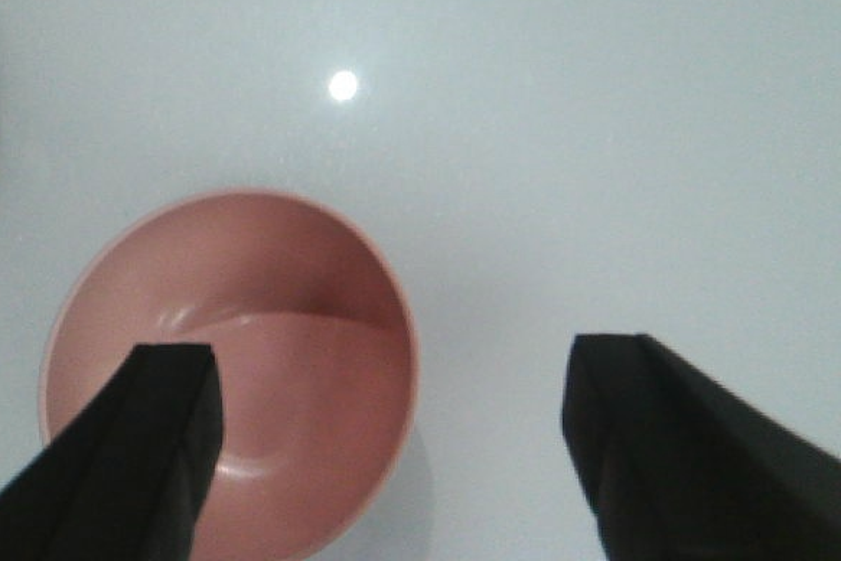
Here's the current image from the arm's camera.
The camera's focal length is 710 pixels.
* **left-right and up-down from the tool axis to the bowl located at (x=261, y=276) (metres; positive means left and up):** +0.050, -0.059
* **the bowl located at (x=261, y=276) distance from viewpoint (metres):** 0.286
